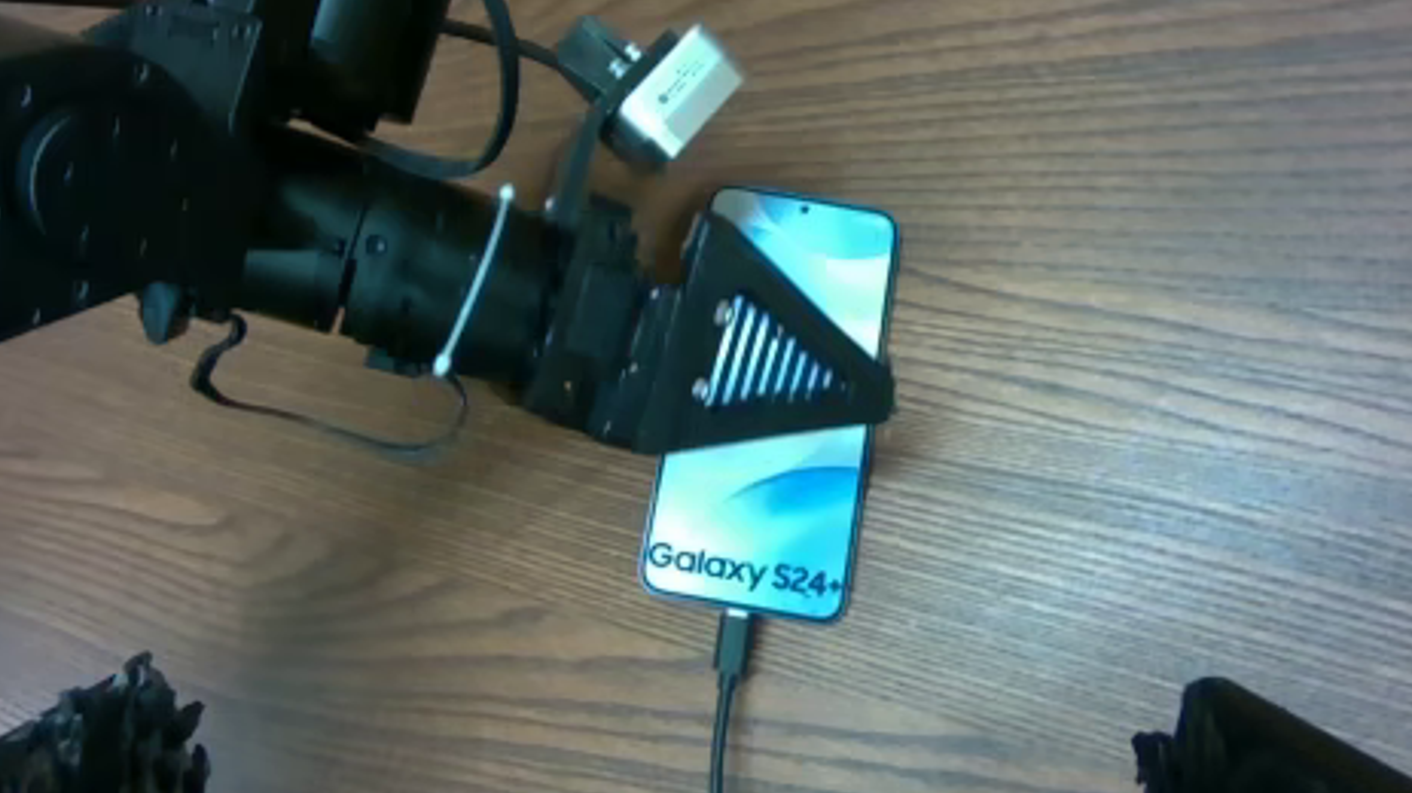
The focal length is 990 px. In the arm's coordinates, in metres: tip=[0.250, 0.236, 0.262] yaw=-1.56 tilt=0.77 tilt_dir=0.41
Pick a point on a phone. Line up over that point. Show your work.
Phone: pixel (754, 501)
Going straight down, the gripper lands at: (971, 661)
Error right in the picture ≈ -0.074 m
Error up in the picture ≈ 0.056 m
Picture right, in the arm's axes = (cos(yaw), sin(yaw)) = (cos(-1.56), sin(-1.56)) = (0.011, -1.000)
Picture up, in the arm's axes = (-sin(yaw), cos(yaw)) = (1.000, 0.011)
Move = error right × picture right + error up × picture up = -0.074 × (0.011, -1.000) + 0.056 × (1.000, 0.011) = (0.055, 0.075) m
Target = tip + move = (0.250, 0.236) + (0.055, 0.075) = (0.305, 0.311) m
Distance to move = √(0.055² + 0.075²) = 0.093 m
Lined up before moving (within 0.02 m)? 0.093 ≥ 0.02, so no
